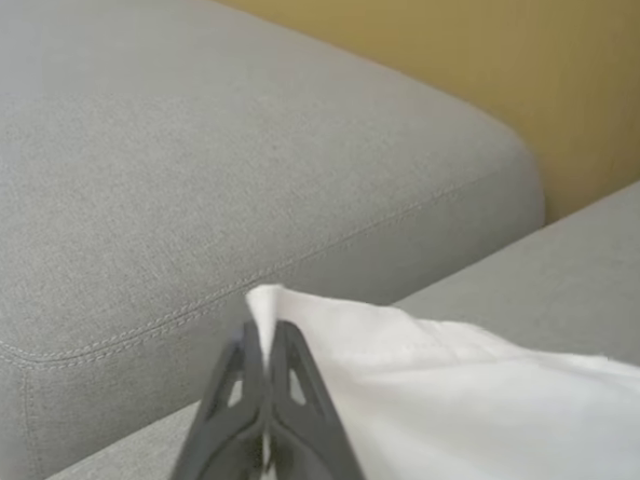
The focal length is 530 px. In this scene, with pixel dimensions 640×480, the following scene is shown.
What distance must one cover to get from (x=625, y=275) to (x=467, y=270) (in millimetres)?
91

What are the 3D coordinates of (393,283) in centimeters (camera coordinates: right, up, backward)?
(6.0, -3.6, -44.8)

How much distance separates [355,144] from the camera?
1.638 feet

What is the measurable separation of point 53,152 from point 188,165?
139 mm

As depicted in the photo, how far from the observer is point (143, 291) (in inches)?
14.09

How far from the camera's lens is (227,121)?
1.689 ft

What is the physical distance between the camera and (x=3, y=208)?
426mm

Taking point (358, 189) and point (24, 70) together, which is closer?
point (358, 189)

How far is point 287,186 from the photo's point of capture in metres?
0.446

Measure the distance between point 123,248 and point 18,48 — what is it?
0.523 m

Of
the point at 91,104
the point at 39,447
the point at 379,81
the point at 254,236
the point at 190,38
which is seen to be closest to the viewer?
the point at 39,447

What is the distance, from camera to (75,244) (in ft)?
1.252

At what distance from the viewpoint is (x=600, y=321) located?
0.296 metres

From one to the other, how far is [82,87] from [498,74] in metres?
0.463

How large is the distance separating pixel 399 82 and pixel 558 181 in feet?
0.686

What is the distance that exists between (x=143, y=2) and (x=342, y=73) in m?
0.479

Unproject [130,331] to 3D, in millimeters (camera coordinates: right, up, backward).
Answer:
(-128, -61, -342)

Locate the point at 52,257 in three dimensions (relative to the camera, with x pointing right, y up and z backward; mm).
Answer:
(-198, -12, -373)

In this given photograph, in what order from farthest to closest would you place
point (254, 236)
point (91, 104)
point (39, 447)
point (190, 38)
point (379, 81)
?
point (190, 38) → point (379, 81) → point (91, 104) → point (254, 236) → point (39, 447)

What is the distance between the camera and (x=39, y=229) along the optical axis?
398mm

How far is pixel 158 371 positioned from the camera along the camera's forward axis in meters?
0.345

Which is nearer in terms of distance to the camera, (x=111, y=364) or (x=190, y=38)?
(x=111, y=364)

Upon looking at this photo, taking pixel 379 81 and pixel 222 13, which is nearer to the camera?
pixel 379 81
